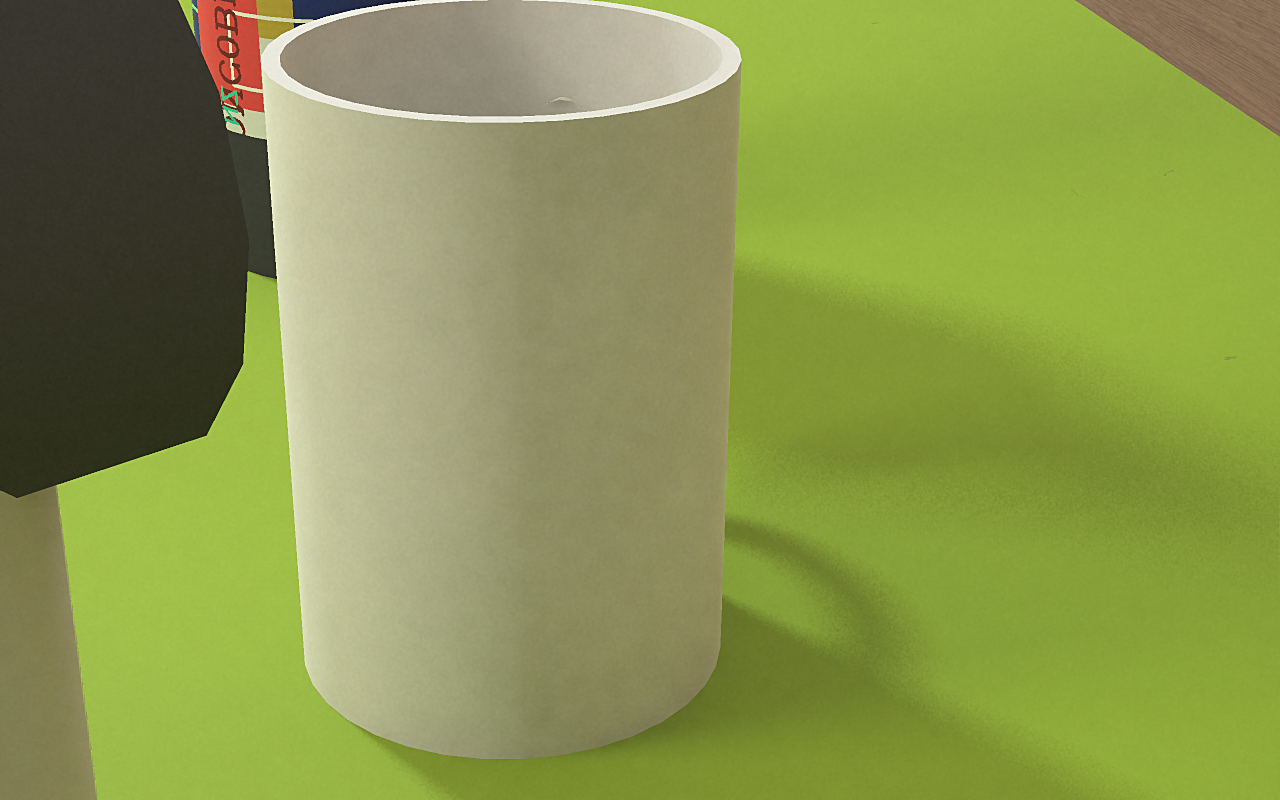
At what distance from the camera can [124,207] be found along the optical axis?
0.165 m

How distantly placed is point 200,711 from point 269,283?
206mm

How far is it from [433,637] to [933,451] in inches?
6.22

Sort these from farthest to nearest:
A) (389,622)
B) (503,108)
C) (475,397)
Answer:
(503,108) > (389,622) > (475,397)

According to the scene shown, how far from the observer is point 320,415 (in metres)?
0.317

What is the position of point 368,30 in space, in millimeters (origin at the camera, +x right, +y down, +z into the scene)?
(-48, -66, 342)

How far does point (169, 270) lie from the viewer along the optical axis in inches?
6.65

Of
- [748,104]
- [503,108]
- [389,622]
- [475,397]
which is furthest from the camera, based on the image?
[748,104]

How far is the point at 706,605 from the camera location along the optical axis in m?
0.343

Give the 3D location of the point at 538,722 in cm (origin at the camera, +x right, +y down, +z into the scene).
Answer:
(-1.7, 5.5, 32.7)

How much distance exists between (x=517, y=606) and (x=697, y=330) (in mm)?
54

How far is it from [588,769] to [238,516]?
0.382ft

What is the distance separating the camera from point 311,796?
12.59 inches

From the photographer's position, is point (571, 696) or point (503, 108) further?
point (503, 108)

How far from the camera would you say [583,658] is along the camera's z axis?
324 millimetres

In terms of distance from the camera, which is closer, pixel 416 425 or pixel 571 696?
pixel 416 425

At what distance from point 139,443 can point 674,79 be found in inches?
7.01

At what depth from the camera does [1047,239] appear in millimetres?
566

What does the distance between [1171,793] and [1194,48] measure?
422.2 centimetres

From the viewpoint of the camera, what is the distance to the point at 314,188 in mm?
298

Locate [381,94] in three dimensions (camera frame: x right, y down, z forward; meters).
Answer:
(-0.047, -0.055, 0.348)

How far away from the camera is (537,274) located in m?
0.293
